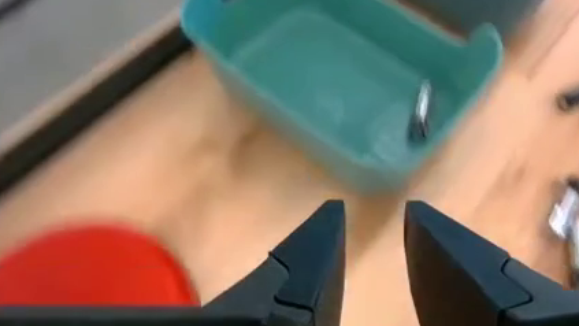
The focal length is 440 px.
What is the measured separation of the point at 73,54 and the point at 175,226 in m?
1.369

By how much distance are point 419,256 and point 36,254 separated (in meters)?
0.285

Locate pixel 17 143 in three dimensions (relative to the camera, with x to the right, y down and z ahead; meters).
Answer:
(-0.205, -0.015, 0.357)

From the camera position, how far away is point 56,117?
36.4 cm

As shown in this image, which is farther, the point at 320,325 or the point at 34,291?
the point at 34,291

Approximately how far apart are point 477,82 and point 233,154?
187mm

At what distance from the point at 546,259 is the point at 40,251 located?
0.337 metres

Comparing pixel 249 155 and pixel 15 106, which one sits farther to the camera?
pixel 15 106

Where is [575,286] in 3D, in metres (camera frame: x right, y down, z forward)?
(0.192, 0.083, 0.279)

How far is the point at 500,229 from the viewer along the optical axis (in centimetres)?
30.6

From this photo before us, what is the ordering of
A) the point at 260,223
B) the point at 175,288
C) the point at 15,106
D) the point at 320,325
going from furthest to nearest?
the point at 15,106 → the point at 260,223 → the point at 175,288 → the point at 320,325

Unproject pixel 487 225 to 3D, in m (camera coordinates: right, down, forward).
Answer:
(0.143, 0.045, 0.308)

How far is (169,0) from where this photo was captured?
1582 mm

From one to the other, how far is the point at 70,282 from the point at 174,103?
0.154 meters

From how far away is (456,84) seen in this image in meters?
0.336

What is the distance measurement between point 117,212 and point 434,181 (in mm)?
233

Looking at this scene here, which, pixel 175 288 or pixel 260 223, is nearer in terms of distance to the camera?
pixel 175 288

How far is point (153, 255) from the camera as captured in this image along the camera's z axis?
292mm

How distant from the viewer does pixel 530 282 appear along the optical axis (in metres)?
0.063

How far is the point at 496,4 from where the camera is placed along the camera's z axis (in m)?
0.326

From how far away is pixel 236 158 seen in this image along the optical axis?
13.62 inches

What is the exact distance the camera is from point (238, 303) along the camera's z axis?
6.2 cm

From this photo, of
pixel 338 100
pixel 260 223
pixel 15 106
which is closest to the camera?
pixel 260 223
